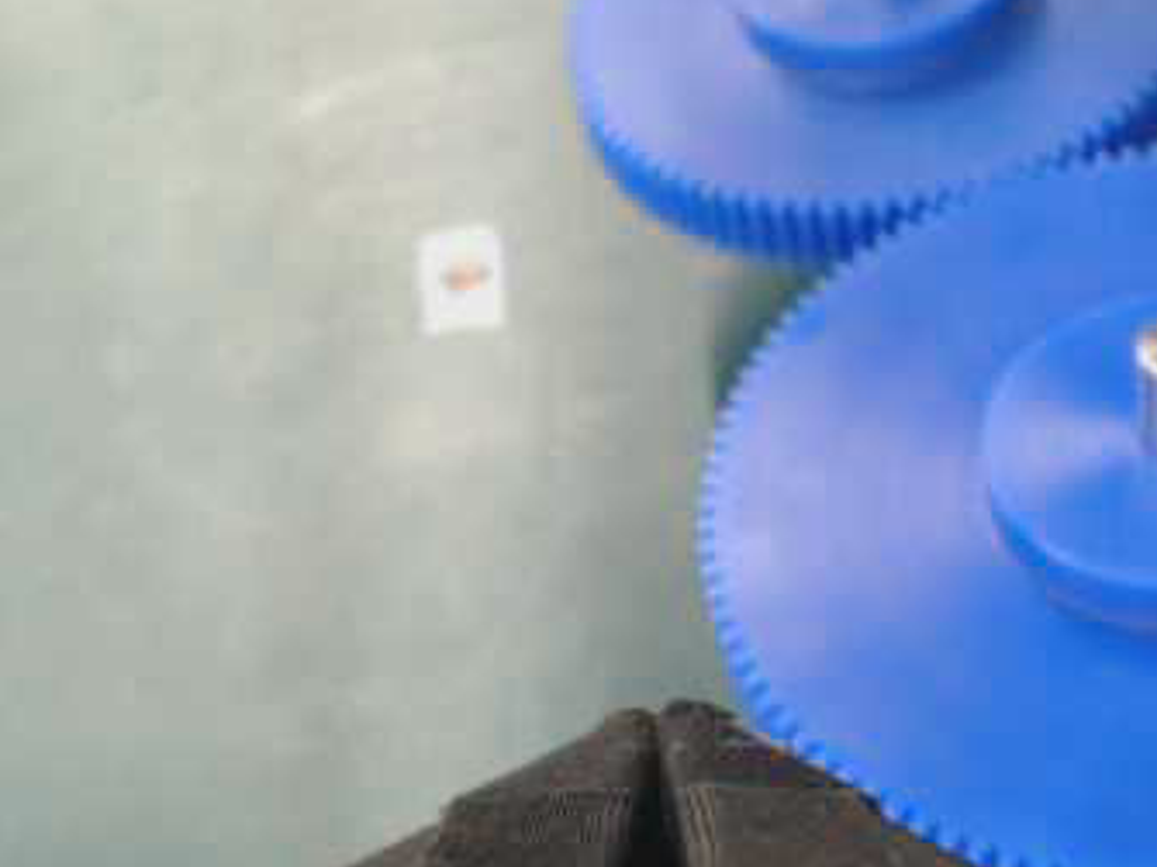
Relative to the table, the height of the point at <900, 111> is 5.1 cm.
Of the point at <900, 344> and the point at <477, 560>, the point at <900, 344> is higher.
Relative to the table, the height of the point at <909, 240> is 5.2 cm.
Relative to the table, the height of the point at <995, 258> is 5.2 cm.
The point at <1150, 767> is 4.8 cm above the table.
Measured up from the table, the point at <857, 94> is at 5.2 cm.
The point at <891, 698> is 4.7 cm above the table.
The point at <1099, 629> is 4.9 cm above the table.
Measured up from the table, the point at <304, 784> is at 0.0 cm.
